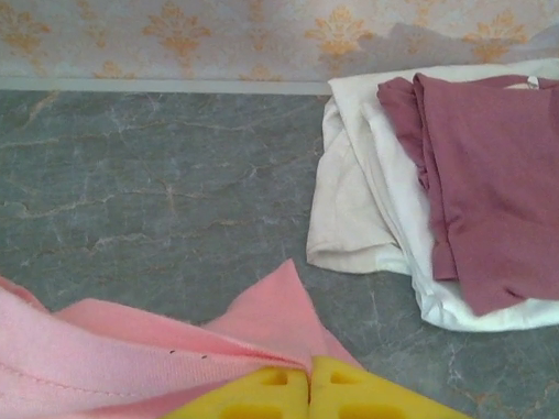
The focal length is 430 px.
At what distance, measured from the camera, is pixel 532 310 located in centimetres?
26.0

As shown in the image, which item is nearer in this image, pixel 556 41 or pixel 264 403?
pixel 264 403

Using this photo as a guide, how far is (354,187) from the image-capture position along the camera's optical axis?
0.327 meters

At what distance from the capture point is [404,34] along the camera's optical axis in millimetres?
373

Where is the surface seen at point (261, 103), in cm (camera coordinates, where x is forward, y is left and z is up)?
(38.7, 1.6, 9.4)

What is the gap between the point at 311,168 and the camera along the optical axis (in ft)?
1.151

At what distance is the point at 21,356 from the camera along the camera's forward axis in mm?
103

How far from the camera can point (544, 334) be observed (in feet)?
0.906

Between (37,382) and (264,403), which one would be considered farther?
(37,382)

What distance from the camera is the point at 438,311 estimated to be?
26.5cm

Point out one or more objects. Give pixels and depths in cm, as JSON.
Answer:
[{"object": "maroon t-shirt", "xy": [549, 187], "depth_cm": 28.3}]

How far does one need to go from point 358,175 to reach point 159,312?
17.7cm

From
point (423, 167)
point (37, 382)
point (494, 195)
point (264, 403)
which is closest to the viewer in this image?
point (264, 403)

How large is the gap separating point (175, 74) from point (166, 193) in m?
0.140

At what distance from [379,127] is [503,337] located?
0.175m

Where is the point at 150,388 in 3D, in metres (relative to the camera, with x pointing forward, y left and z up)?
(0.096, 0.028, -0.039)

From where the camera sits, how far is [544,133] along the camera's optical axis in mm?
308

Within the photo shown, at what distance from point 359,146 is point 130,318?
270 millimetres
